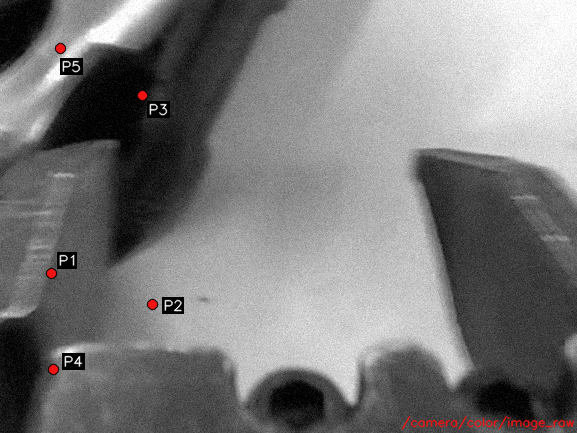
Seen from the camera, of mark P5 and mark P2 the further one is mark P2.
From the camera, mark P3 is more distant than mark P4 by 5 centimetres.
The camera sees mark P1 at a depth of 7 centimetres.
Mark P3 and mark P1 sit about 5 centimetres from each other.
